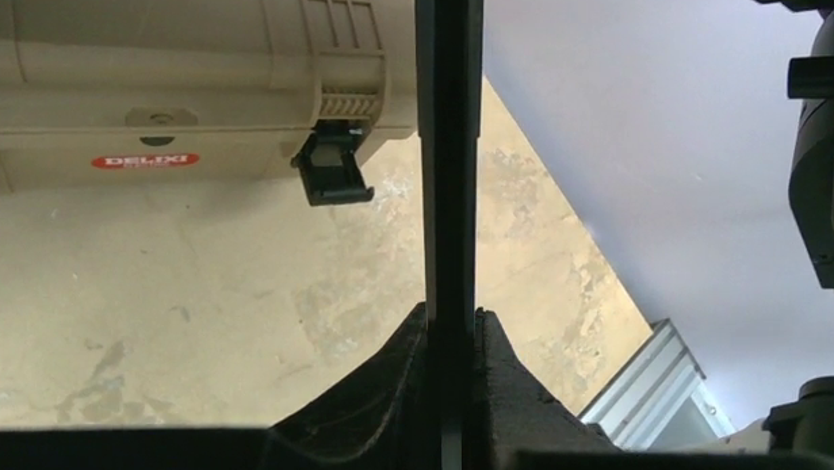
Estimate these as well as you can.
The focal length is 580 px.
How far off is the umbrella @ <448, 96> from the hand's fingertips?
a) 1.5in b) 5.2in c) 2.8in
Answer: c) 2.8in
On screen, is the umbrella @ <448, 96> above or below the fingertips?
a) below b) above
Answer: b) above
